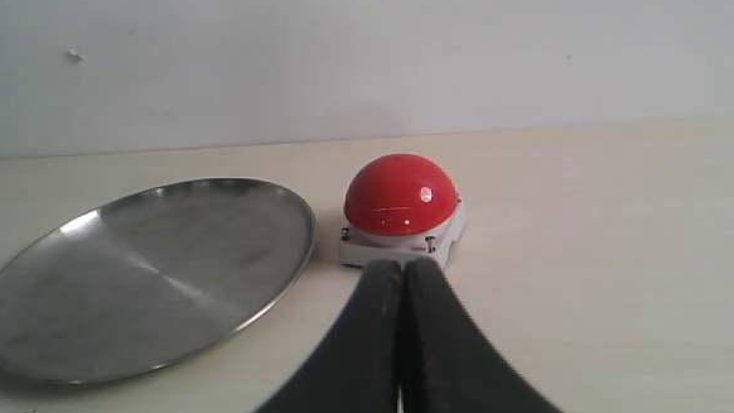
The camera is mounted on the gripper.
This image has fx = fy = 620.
Prompt: What side-to-side motion aligns the claw with the red button at column 402, row 195 in cm? Positive means right.
Response: 0.6

Prompt: Does the TCP fall short of the red button at column 402, row 195 after 60 centimeters along its heading?
Response: no

